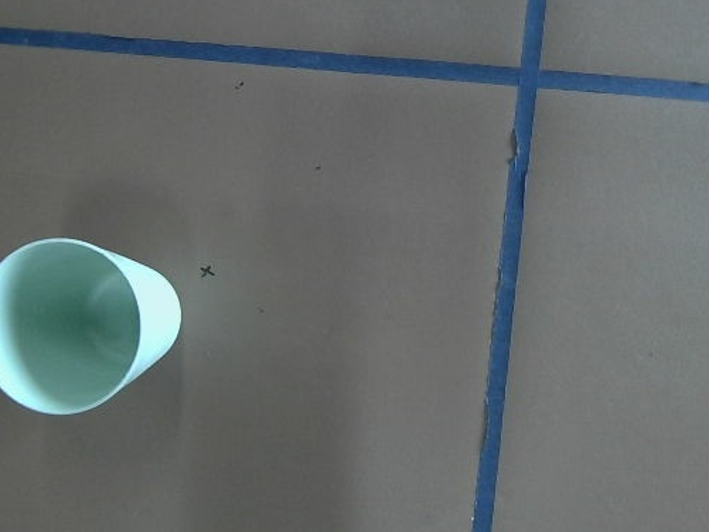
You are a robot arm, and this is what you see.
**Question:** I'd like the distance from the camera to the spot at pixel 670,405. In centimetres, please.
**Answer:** roughly 34.9 centimetres

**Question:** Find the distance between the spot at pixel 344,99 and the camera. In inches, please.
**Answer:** roughly 14.2 inches

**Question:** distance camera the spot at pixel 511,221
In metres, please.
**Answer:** roughly 0.355 metres

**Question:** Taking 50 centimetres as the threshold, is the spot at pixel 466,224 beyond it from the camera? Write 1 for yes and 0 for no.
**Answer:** 0

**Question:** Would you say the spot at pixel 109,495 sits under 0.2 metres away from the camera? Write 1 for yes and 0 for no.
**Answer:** 0

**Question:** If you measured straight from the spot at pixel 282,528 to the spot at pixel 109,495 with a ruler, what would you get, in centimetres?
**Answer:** roughly 9.8 centimetres

